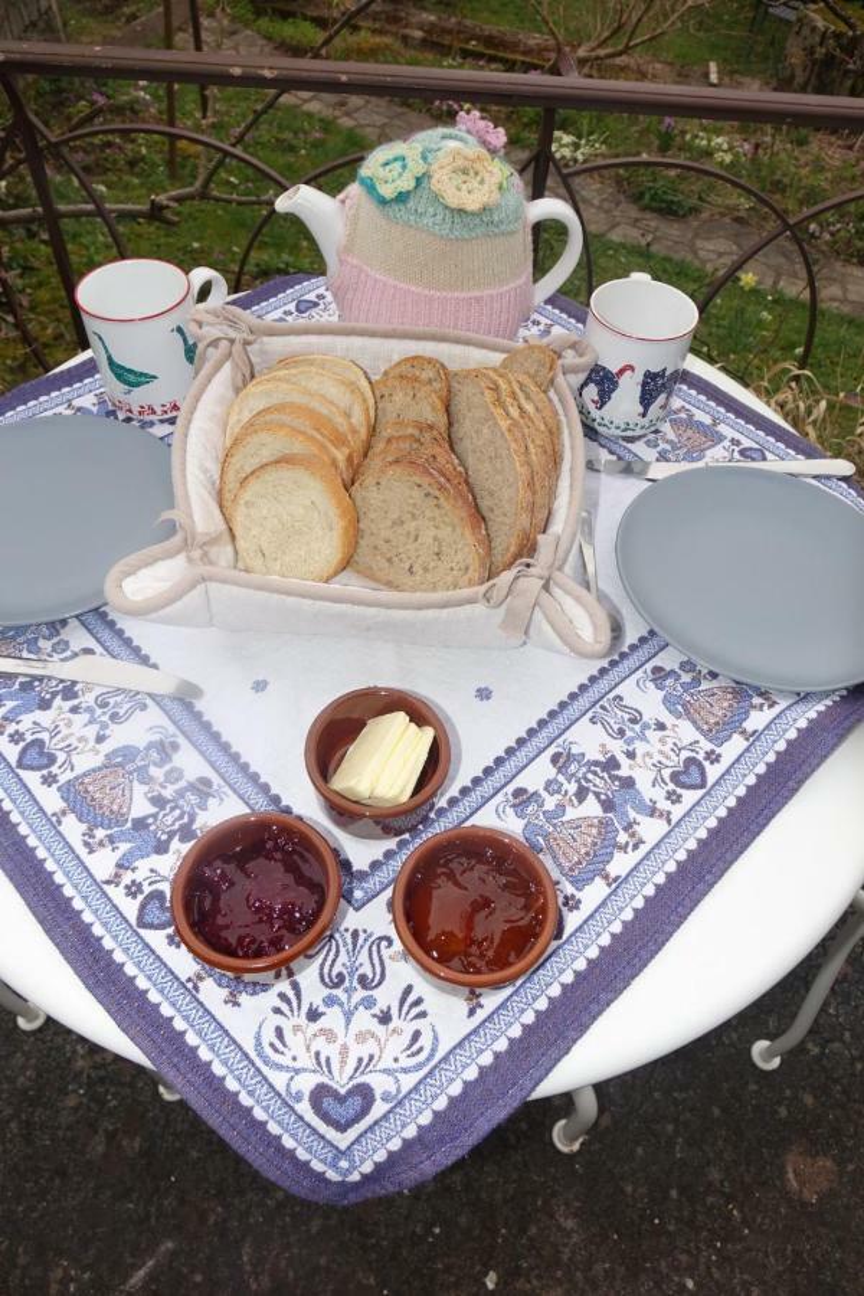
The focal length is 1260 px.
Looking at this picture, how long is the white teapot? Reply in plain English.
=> Around 201 millimeters, longest side.
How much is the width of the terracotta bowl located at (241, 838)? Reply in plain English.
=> Close to 90 millimeters.
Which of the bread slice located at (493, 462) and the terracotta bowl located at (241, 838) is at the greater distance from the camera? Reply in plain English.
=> The bread slice, by depth.
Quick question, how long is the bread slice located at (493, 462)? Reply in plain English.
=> close to 121 millimeters
